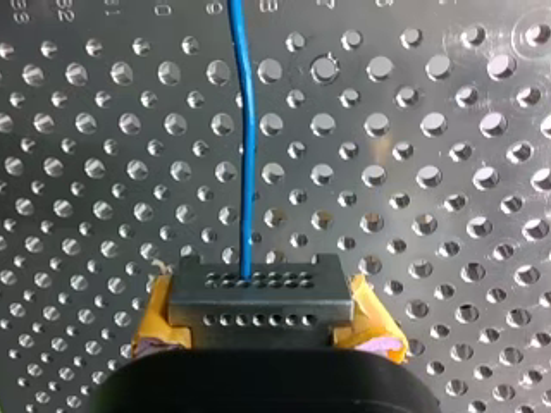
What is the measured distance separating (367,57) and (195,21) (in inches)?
2.54

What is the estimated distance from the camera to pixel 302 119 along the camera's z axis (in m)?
0.201

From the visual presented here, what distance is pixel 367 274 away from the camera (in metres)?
0.222

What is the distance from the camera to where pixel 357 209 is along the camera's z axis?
0.211m

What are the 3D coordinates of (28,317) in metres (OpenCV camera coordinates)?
(-0.131, 0.059, 0.269)

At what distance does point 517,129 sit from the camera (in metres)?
0.189

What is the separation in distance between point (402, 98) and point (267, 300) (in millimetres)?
108

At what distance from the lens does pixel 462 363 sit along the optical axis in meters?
0.232

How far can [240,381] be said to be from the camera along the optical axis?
7.7 cm

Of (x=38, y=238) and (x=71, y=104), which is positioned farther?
(x=38, y=238)

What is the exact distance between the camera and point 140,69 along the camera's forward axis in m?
0.204

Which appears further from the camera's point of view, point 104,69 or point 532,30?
point 104,69

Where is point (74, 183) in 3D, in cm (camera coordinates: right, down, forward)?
(-9.1, -1.1, 23.1)

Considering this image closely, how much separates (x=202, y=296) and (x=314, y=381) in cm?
4.5

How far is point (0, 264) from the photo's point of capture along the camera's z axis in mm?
257

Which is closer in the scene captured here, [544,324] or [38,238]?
[544,324]

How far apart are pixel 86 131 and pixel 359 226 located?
122mm
